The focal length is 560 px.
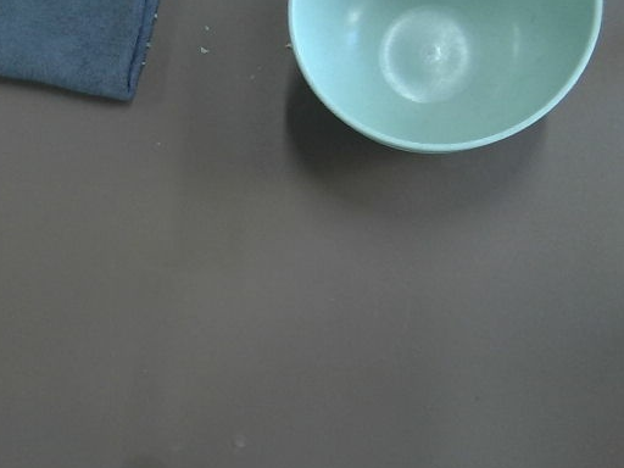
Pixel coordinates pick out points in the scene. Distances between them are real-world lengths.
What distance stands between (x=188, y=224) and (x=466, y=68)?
0.555 ft

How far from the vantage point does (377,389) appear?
0.289m

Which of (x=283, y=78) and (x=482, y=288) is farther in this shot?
(x=283, y=78)

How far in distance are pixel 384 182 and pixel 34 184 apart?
201 millimetres

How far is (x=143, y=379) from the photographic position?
0.999 feet

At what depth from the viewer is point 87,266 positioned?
0.315 metres

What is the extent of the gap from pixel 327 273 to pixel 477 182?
0.298 ft

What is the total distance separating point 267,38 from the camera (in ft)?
1.037

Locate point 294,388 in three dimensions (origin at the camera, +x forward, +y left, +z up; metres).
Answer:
(0.294, 0.009, -0.081)

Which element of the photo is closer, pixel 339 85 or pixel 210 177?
pixel 339 85

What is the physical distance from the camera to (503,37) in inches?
11.38

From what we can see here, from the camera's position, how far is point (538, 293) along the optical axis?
285 millimetres

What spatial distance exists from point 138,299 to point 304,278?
93 mm

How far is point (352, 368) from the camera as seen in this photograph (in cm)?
29.2

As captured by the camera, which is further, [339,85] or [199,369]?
[199,369]

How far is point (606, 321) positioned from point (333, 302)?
13.4cm

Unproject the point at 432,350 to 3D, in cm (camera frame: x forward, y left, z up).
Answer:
(28.8, -6.1, -5.9)

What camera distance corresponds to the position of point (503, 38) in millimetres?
289

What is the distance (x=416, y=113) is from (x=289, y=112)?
0.069 m

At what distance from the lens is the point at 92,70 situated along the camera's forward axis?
313mm

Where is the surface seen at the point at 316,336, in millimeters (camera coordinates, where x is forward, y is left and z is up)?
(296, -2, -54)
